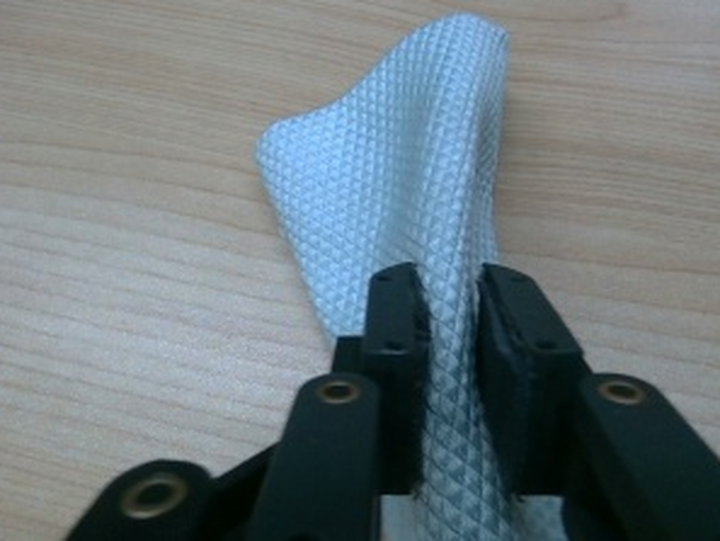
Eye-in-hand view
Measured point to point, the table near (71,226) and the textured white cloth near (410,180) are 11cm apart.
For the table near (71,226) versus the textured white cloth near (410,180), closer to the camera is the textured white cloth.
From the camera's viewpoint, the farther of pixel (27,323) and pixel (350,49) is pixel (350,49).
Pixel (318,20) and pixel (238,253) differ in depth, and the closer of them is pixel (238,253).
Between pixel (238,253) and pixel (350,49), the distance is 8cm.
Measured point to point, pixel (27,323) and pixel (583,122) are 17cm apart.
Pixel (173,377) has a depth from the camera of 14cm.
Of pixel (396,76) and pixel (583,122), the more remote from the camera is pixel (583,122).
